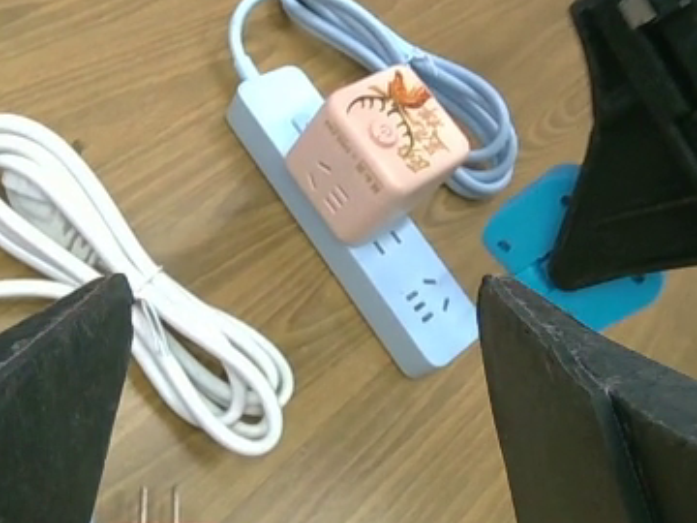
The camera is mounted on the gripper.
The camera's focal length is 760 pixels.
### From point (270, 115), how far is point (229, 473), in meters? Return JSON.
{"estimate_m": 0.172}

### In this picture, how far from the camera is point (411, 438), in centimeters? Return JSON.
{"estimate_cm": 37.4}

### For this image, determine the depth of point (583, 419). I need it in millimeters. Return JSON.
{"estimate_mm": 94}

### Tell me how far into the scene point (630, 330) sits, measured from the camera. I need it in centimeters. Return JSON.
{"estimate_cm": 47.3}

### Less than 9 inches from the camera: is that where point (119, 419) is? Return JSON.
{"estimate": false}

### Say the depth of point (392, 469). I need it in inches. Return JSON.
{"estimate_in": 14.3}

